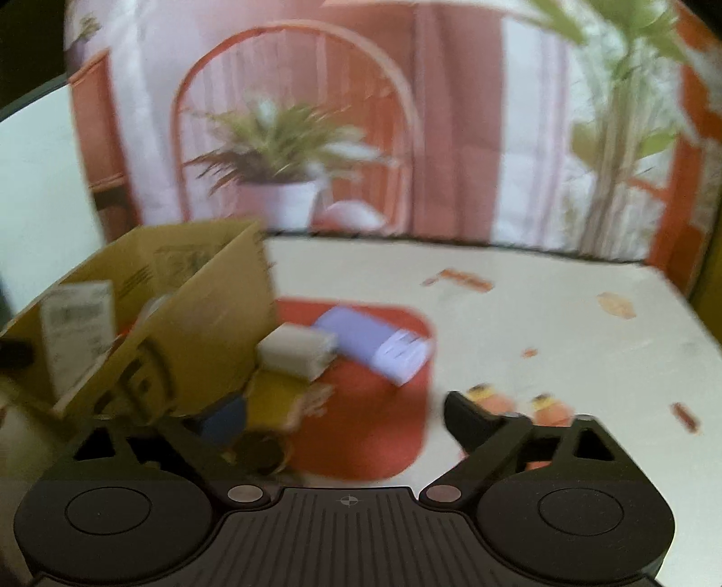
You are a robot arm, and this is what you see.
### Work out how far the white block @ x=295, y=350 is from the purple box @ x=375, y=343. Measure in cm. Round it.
6 centimeters

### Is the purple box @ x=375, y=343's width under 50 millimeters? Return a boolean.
True

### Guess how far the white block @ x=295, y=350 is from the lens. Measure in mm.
241 millimeters

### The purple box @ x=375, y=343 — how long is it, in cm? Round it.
9 centimeters

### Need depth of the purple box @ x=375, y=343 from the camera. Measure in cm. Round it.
25 centimeters

